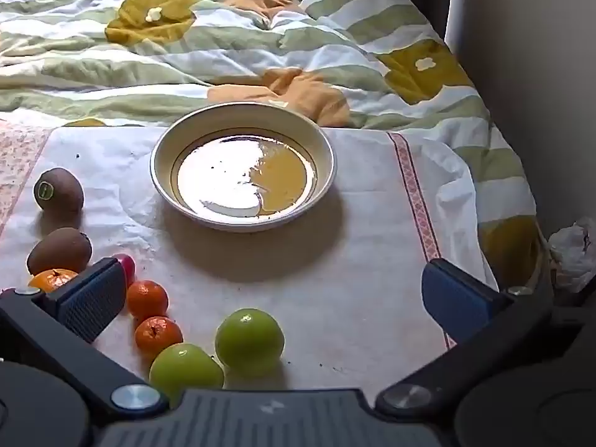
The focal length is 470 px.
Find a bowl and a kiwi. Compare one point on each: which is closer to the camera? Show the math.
Bowl: at (244, 167), depth ~ 52.6 cm
Kiwi: at (64, 248), depth ~ 39.7 cm
Comparison: 39.7 < 52.6
Answer: kiwi
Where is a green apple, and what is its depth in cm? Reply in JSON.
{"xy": [248, 339], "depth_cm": 32.8}
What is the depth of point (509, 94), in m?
1.14
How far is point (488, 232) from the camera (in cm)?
68.6
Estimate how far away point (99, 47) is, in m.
1.09
